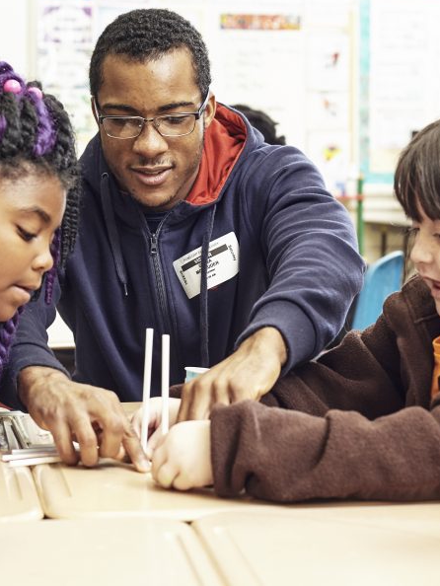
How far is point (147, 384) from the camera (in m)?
1.241
